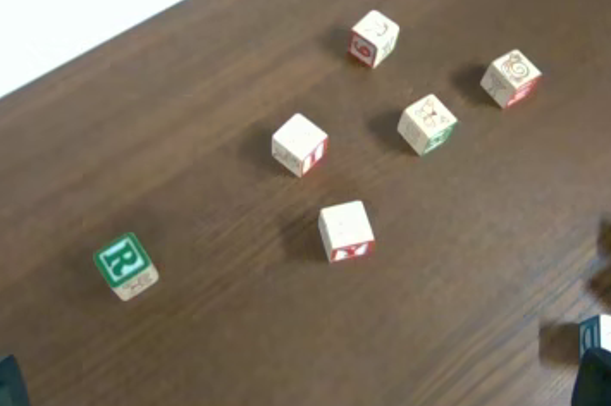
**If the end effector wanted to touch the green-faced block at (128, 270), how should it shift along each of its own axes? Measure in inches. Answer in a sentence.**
The TCP reaches the green-faced block at (128, 270) after a tool-frame translation of 4.6 in left, 5.6 in down and 9.3 in forward.

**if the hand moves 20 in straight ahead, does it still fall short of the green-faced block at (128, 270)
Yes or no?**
no

